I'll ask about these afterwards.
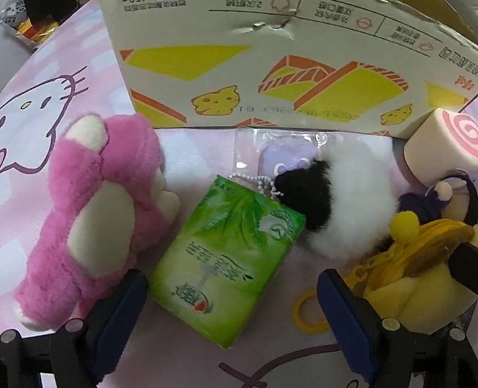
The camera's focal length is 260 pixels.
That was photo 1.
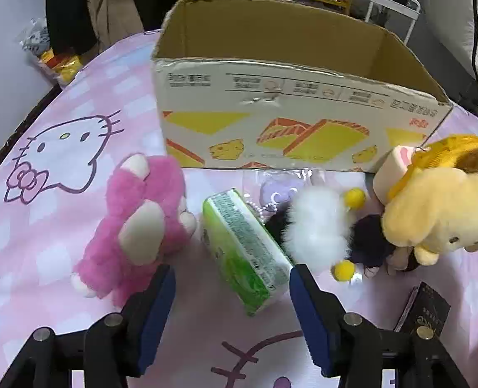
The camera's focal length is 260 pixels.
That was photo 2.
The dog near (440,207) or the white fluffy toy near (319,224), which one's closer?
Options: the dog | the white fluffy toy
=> the dog
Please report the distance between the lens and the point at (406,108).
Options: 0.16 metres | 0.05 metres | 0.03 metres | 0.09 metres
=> 0.16 metres
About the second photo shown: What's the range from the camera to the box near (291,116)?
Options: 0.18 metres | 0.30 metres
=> 0.18 metres
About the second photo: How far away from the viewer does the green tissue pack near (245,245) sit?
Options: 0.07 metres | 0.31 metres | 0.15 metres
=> 0.15 metres
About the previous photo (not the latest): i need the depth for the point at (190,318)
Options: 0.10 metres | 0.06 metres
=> 0.10 metres
